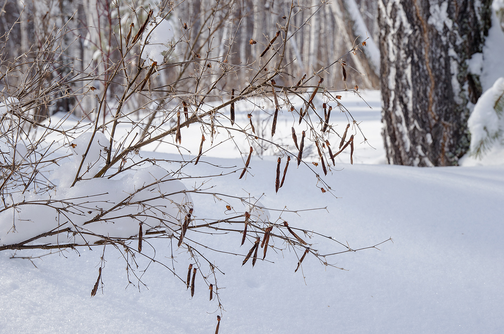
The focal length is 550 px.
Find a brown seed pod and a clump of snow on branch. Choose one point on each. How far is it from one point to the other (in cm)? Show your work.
Brown seed pod: pixel (231, 107), depth ~ 111.3 cm
Clump of snow on branch: pixel (158, 39), depth ~ 121.3 cm
Gap across the image ~ 23.4 cm
Depth gap = 121.3 - 111.3 = 10.0 cm
Total distance = sqrt(gap across the image**2 + depth gap**2) = sqrt(23.4**2 + 10.0**2) = 25.4 cm
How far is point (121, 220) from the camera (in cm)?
126.5
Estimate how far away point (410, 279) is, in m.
1.507
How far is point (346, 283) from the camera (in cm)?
148.6
